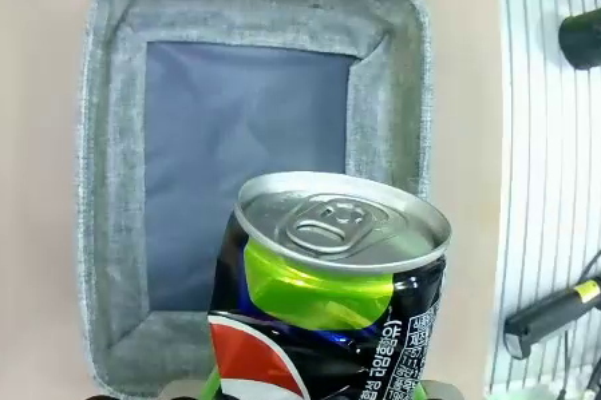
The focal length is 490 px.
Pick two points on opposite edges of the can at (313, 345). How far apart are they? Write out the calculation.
Physical span: about 4.9 cm
Opposite edges: (210, 329), (424, 364)
Span in the image = sqrt((424 - 210)^2 + (364 - 329)^2) = 217 px
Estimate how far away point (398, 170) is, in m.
0.349
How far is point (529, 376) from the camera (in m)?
0.423
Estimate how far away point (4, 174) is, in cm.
31.6
